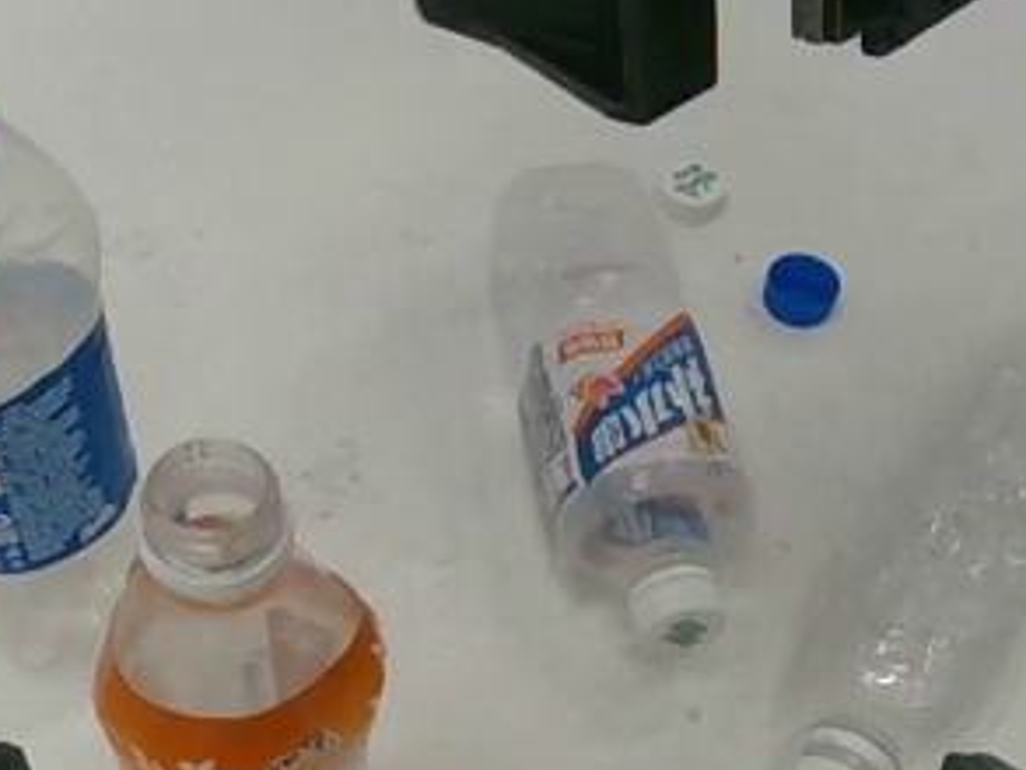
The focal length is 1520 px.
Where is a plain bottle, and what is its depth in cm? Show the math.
Location: (964, 540)
Endpoints: (859, 539), (1021, 643)
Apparent size = sqrt((1021 - 859)^2 + (643 - 539)^2) = 193 px
Physical size ≈ 6.9 cm
Depth = focal length * physical size / apparent size = 1520 * 6.9 / 193 = 54.3 cm
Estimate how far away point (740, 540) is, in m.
0.55
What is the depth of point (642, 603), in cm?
50.0
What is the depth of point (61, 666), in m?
0.52
